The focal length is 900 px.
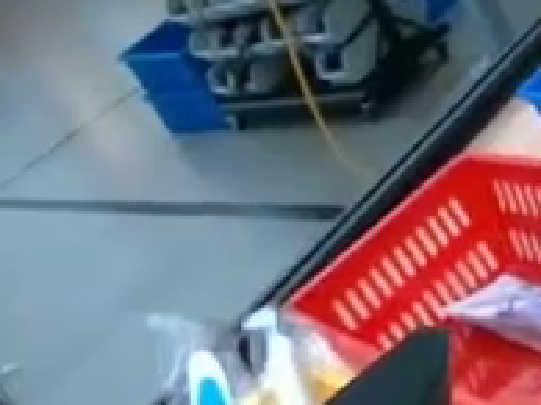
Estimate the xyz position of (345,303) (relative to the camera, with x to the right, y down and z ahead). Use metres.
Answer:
(0.032, 0.042, 0.372)

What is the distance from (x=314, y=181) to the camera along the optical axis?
3064 mm

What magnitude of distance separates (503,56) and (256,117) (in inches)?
127.94

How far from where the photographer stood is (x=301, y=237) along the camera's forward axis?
2.753 m

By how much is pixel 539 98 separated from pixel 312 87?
3.046m

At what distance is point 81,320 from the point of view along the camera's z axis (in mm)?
3040

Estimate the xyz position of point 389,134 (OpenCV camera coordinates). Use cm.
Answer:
(41.2, -23.2, 306.9)

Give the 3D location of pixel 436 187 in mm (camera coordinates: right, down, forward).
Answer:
(72, -7, 386)

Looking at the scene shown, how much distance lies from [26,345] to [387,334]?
2.860 metres

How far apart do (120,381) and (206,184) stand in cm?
116.2

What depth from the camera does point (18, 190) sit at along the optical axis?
486.2 cm

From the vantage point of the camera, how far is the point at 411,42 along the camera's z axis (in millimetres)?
3375

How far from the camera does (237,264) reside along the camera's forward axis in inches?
111.27

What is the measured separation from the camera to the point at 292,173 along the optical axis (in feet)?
10.632

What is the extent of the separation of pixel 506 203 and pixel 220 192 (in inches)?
120.30

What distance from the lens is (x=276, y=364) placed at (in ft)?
1.047

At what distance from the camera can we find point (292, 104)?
3598 mm
